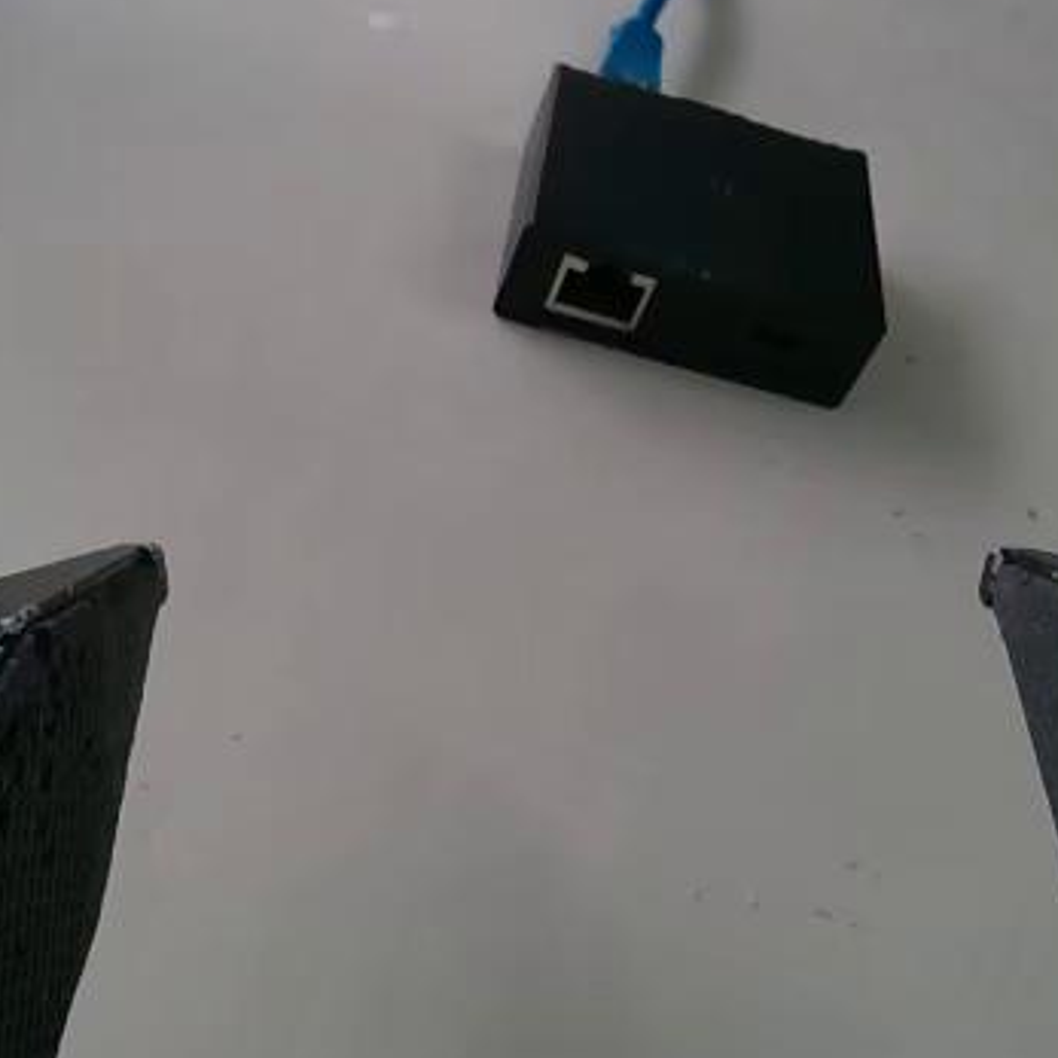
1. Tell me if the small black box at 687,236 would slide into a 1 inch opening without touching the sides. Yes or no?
No
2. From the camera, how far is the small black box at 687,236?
7.8 inches or so.
